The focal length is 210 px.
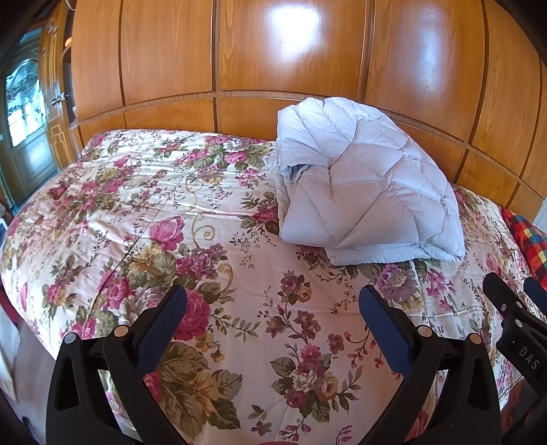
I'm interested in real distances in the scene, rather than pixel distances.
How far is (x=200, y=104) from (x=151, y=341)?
24.95 inches

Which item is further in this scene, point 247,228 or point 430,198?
point 247,228

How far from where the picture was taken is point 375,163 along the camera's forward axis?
23.7cm

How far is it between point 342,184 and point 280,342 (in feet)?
0.584

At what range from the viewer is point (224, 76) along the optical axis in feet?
1.498

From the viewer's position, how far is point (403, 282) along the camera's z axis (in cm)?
22.3

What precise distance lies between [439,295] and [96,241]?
51.1 centimetres

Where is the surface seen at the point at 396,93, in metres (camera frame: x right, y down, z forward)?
(0.318, -0.352, 0.398)

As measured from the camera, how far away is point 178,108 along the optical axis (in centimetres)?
52.9

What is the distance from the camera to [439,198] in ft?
0.729

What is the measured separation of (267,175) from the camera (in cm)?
40.6

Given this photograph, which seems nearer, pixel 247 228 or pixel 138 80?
pixel 247 228

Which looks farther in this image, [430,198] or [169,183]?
[169,183]

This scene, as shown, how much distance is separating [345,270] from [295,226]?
8.7 centimetres

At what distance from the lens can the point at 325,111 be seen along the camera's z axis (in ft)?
0.922

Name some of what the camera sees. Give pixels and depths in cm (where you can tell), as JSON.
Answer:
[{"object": "mirrored door", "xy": [30, 119]}, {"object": "pale lilac quilted puffer garment", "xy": [362, 191], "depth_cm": 21.4}, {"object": "floral bedspread", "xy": [170, 223], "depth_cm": 29.5}]

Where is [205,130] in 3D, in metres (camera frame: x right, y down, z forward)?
(-0.209, -0.301, 0.576)

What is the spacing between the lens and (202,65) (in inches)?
17.14
